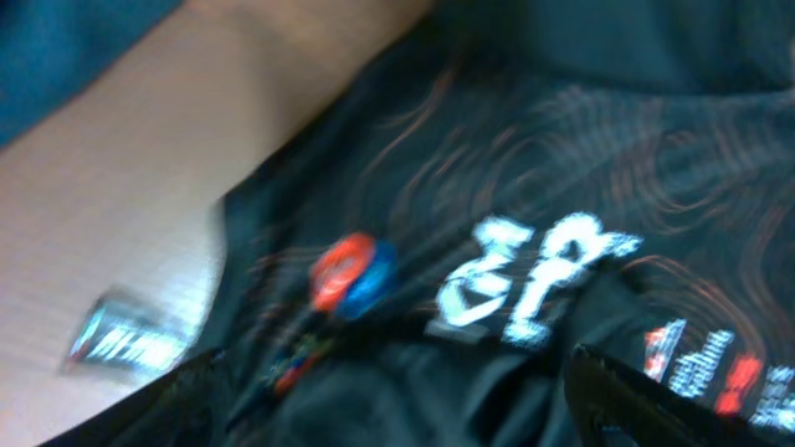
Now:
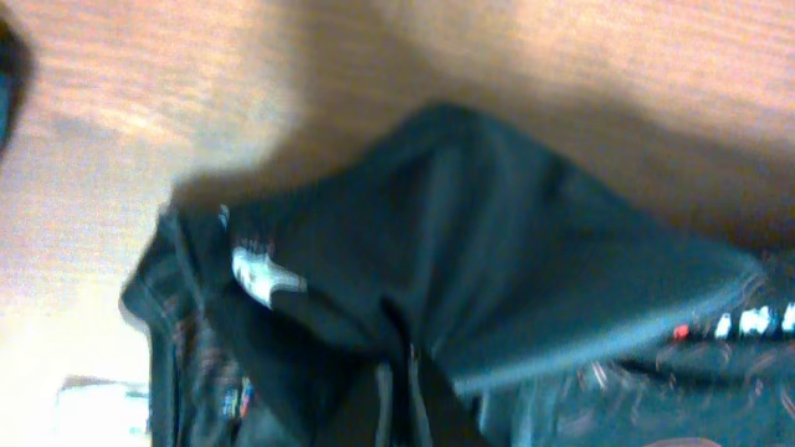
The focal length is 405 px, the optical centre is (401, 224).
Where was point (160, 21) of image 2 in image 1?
out of view
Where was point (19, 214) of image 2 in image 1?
[144, 79]
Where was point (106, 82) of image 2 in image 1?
out of view
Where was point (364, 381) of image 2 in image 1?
on the gripper
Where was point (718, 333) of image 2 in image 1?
[758, 422]
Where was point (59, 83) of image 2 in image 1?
out of view
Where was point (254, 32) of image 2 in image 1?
out of view
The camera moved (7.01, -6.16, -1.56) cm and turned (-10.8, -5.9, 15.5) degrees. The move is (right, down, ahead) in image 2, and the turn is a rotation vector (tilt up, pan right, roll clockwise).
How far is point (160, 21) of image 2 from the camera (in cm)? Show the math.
Same point in image 1: out of view, so can't triangulate
Estimated depth ≈ 18.1 cm
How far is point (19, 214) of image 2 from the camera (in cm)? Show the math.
Same point in image 1: (144, 79)
Lens distortion: small
Corrected for the turn = (144, 79) rotated by (10.8, 5.9, -15.5) degrees = (144, 71)
Disparity in y = 71 - 214 = -143 px
Pixels from centre = 71 - 224 = -153 px
Depth = (focal length · move down - pixels from centre · move ahead) / disparity = (405 · (-6.16) - (-153) · (-1.56)) / (-143) = (-2494.8 - 238.68) / (-143) = -2733.48 / (-143) = 19.1 cm
